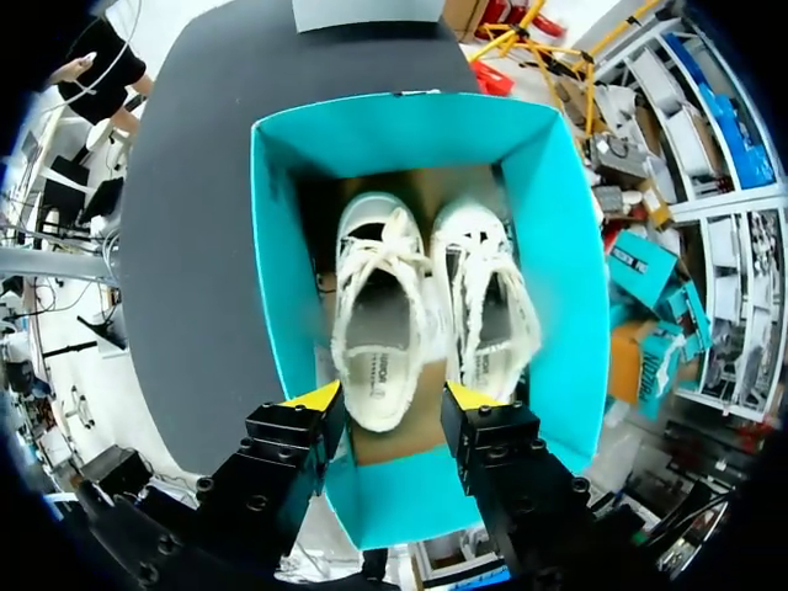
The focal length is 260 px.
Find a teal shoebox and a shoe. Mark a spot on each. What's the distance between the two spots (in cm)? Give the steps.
Teal shoebox: pixel (406, 499), depth ≈ 23.1 cm
Shoe: pixel (382, 261), depth ≈ 23.4 cm
Difference in the image plane ≈ 26.8 cm
Depth difference = 23.4 - 23.1 = 0.3 cm
Straight-line distance = sqrt(difference in the image plane^2 + depth difference^2) = sqrt(26.8^2 + 0.3^2) = 26.8 cm
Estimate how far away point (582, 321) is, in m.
0.21
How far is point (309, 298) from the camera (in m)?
0.24
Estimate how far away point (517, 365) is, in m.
0.26
